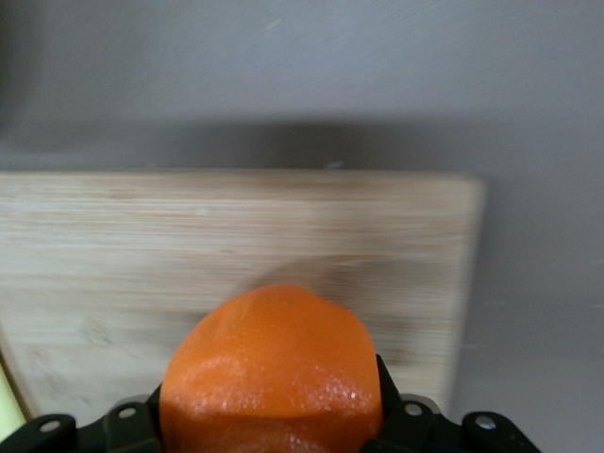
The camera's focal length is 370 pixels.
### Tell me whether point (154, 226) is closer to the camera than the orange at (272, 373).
Nope

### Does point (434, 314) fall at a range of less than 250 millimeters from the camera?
Yep

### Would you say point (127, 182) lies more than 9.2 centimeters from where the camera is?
Yep

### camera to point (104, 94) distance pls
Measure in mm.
155

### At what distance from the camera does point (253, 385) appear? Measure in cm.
10.2

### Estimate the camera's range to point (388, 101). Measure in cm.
15.1

